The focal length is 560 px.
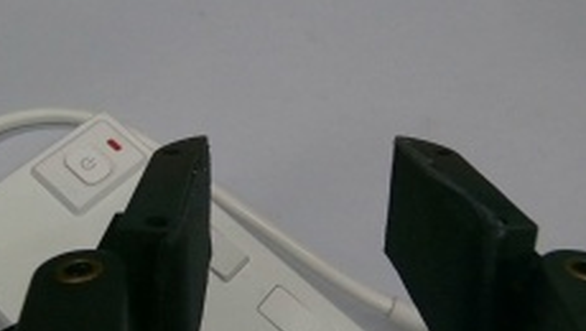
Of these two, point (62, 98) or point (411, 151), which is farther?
point (62, 98)

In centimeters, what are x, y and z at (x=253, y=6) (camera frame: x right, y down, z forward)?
(-2.4, -9.6, 33.4)

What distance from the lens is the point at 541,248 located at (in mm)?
283

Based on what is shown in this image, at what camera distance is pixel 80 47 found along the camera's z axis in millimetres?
287

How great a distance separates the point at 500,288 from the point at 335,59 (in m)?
0.255

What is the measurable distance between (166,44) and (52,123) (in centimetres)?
7.8

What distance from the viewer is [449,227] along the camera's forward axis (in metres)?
0.091

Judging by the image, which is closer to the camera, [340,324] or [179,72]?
[340,324]

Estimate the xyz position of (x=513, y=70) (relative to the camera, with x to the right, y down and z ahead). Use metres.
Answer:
(0.137, -0.060, 0.355)

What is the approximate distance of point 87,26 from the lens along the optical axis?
11.62 inches

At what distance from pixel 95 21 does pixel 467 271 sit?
27.0 cm

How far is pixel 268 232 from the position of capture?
0.238 meters

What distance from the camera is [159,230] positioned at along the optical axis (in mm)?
79

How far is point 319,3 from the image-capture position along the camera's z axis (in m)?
0.348

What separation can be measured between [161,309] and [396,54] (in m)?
0.285

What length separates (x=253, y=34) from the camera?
0.320m

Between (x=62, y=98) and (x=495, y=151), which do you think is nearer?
(x=62, y=98)

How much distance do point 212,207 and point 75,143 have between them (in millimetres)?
63

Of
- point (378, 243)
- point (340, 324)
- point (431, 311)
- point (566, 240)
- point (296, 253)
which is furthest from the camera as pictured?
point (566, 240)

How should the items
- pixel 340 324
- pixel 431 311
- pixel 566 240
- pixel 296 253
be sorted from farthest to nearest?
pixel 566 240
pixel 296 253
pixel 340 324
pixel 431 311

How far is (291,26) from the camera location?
1.085ft

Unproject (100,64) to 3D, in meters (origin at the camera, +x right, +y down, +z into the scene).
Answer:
(-0.100, -0.052, 0.283)

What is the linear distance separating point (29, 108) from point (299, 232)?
142 mm
